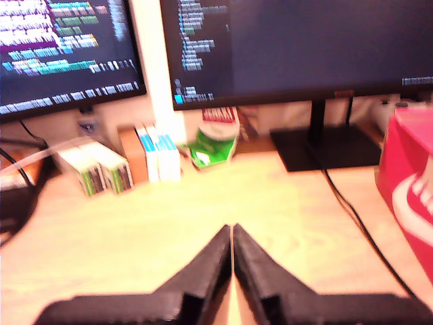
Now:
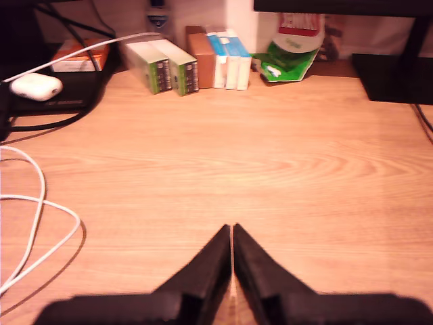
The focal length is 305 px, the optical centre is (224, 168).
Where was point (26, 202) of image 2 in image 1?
out of view
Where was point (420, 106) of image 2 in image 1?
[328, 171]
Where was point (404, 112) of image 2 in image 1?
[316, 179]
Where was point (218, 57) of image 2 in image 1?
[148, 154]
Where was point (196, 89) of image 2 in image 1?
[131, 185]
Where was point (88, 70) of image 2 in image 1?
[20, 186]
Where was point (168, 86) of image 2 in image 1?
[103, 186]
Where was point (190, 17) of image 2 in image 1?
[120, 116]
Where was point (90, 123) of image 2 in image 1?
[23, 243]
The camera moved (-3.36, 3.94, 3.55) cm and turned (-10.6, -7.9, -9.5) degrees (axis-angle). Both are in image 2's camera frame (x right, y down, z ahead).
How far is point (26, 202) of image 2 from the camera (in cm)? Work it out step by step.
Match in image 1: out of view, so can't triangulate
Depth ≈ 29.8 cm
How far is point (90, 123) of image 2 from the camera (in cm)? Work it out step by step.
Match in image 1: (23, 243)
Lens distortion: small
Without the rotation = (23, 243) rotated by (10.6, 7.9, 9.5) degrees = (77, 154)
Shift in y = 154 - 123 = 31 px
Pixels from centre = 154 - 168 = -14 px
Depth = (focal length · move down - pixels from centre · move ahead) / shift = (305 · 3.94 - (-14) · 3.55) / 31 = (1201.7 - (-49.7)) / 31 = 1251.4 / 31 = 40.4 cm
